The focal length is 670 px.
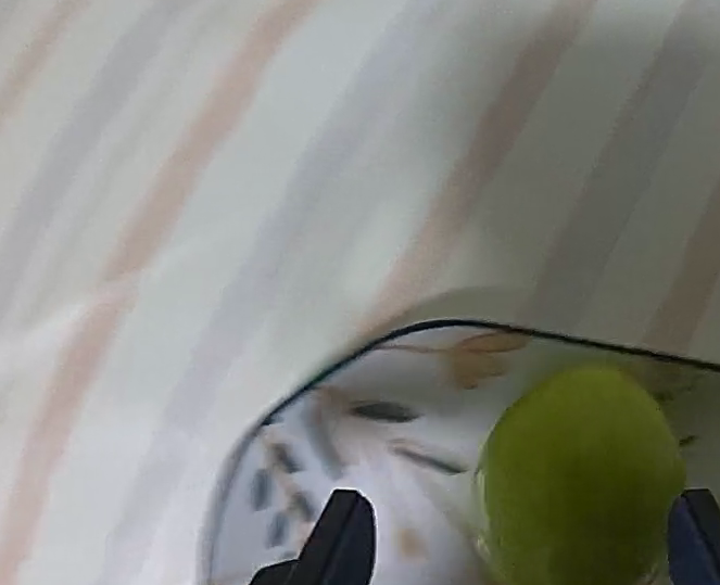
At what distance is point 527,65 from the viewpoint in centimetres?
20.3

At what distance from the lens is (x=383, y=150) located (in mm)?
202

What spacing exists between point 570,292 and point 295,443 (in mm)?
92

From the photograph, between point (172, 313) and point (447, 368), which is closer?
point (447, 368)

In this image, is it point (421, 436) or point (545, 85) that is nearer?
point (421, 436)

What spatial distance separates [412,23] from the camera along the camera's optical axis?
20.7 cm

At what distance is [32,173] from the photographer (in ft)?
0.688

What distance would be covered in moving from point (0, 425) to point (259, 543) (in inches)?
4.04

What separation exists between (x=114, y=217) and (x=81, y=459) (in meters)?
0.076

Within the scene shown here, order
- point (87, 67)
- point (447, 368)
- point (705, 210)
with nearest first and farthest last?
point (447, 368) < point (705, 210) < point (87, 67)

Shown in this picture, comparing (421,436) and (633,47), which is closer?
(421,436)

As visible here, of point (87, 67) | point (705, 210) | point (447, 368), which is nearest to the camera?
point (447, 368)

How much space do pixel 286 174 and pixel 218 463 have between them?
89 millimetres

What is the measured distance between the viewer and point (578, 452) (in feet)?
0.435

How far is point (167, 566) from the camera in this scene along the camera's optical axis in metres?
0.190

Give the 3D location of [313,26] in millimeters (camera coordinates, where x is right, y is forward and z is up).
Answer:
(-19, 209, 87)

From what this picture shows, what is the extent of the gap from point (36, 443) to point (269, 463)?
0.293ft

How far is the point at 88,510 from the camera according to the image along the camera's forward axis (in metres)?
0.194

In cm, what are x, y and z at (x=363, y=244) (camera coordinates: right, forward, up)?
(0.1, 19.9, 1.4)

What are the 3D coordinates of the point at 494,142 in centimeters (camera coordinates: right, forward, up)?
(4.0, 20.0, 4.7)

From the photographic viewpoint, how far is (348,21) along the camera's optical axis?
0.685ft

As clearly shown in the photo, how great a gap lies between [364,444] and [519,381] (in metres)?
0.045

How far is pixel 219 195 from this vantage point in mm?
204
